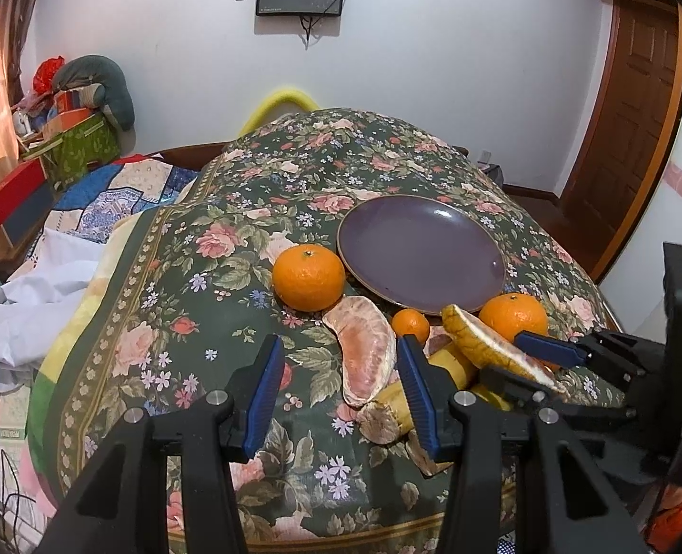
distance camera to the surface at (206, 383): 18.4 cm
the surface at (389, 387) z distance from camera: 18.2 cm
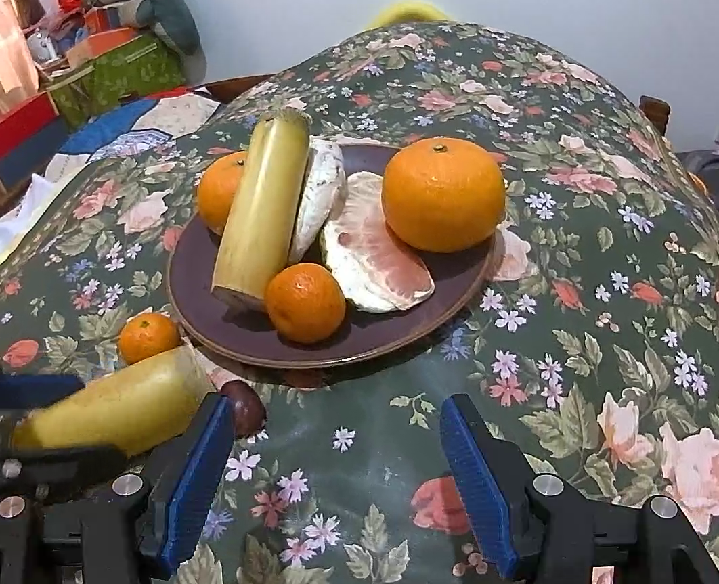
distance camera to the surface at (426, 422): 16.7 cm
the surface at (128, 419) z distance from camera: 14.8 cm
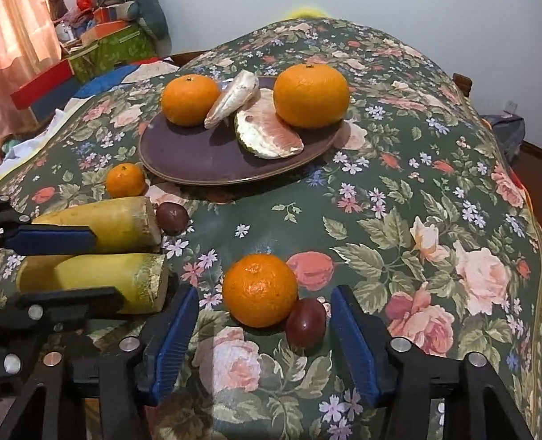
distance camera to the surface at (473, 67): 101.8 cm
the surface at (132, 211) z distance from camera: 15.3 cm
